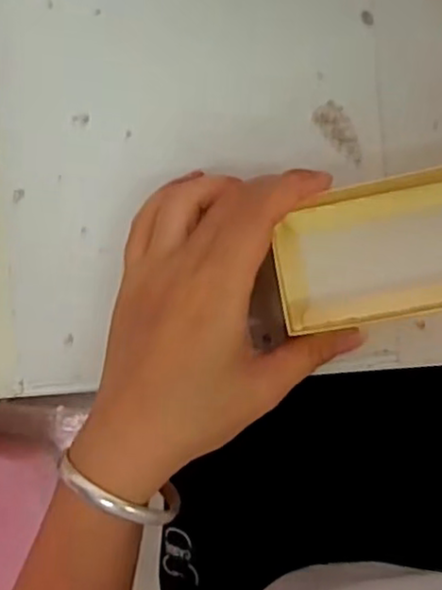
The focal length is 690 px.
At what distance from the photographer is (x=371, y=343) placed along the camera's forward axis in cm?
30.7

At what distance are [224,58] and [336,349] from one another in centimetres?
13.9

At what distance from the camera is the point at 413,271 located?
12.16 inches

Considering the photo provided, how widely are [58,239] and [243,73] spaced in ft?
0.368

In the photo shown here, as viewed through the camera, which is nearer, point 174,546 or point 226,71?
point 226,71

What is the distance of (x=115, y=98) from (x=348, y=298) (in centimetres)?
13.8

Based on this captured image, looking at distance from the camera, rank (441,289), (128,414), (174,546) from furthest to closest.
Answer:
1. (174,546)
2. (441,289)
3. (128,414)

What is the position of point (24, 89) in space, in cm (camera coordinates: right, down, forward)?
(-9.0, -9.3, 31.7)

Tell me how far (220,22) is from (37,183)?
0.110m

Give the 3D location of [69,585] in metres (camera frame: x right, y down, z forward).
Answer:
(-0.066, 0.127, 0.289)

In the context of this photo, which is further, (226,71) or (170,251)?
(226,71)

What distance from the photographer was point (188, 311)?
0.860ft

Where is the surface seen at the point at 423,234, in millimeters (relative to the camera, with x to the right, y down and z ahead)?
(89, -26, 308)

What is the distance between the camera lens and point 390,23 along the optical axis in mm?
308

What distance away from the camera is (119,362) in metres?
0.289

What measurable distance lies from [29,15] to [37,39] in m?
0.011

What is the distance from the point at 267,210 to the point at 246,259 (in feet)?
0.067

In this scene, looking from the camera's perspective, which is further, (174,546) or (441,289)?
(174,546)

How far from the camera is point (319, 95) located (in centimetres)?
31.1

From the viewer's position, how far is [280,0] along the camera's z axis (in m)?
0.314

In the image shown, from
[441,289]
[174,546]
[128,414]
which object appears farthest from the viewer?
[174,546]

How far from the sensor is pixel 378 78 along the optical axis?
308mm

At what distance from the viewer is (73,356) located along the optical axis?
31.5 centimetres
